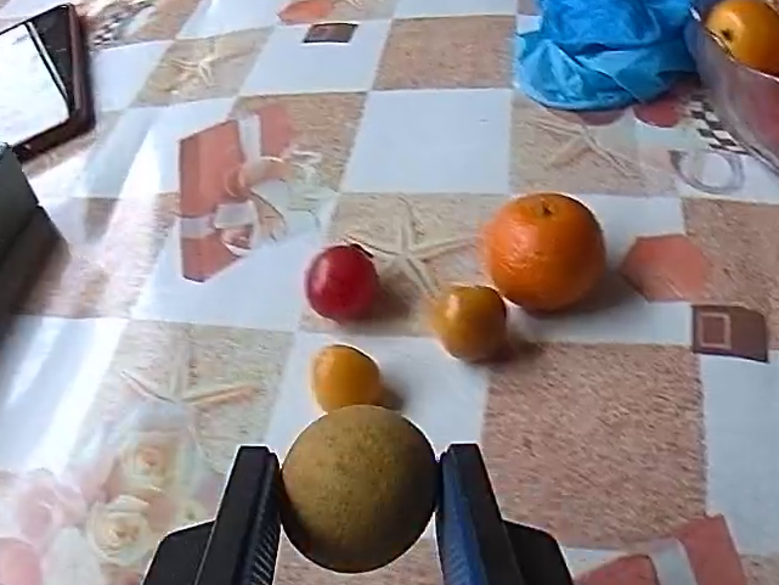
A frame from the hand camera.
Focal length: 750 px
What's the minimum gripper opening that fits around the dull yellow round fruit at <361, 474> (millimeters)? 23 millimetres
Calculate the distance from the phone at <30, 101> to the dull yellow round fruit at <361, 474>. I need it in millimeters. 341 millimetres
